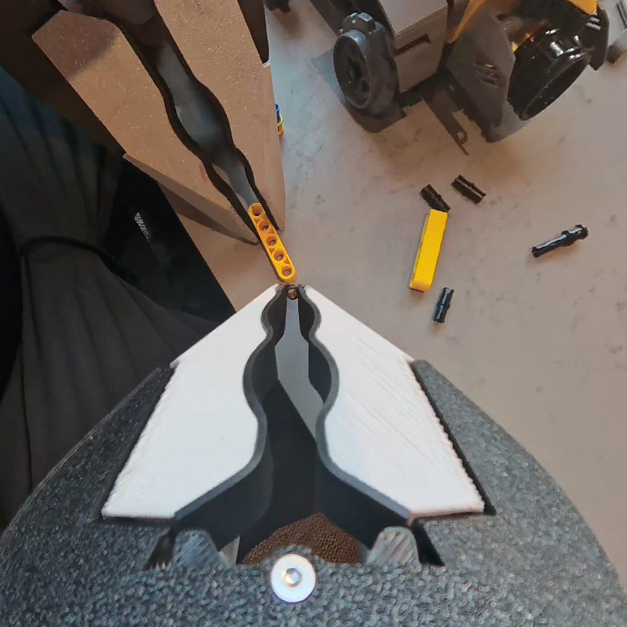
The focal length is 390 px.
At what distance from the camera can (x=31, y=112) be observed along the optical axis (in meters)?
0.33

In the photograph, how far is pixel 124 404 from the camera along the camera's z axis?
8.2 centimetres

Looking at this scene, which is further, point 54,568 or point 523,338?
point 523,338

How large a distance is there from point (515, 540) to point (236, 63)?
156mm

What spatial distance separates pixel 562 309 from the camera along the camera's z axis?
0.610 ft

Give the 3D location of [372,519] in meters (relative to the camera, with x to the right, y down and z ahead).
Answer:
(0.010, 0.036, 0.067)

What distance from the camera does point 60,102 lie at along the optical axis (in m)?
0.13

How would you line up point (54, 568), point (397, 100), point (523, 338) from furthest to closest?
point (397, 100) → point (523, 338) → point (54, 568)

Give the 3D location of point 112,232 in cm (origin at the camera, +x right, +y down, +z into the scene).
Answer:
(-22.1, -8.7, 41.9)

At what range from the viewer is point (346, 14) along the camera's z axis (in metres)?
0.21

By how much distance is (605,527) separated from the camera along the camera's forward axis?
0.17m

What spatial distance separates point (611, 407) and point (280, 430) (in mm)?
147

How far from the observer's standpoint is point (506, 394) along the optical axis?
0.18 meters

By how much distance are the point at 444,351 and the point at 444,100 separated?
12.9cm

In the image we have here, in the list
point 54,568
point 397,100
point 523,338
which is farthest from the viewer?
point 397,100

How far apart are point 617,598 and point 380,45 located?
18.9 cm

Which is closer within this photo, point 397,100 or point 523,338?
point 523,338

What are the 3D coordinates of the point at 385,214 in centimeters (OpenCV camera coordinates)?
(3.5, -4.8, 19.3)

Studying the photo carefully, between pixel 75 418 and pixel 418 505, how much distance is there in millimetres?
257

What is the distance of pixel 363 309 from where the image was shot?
0.597 ft

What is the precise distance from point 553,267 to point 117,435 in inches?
7.74

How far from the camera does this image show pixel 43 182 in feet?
1.03
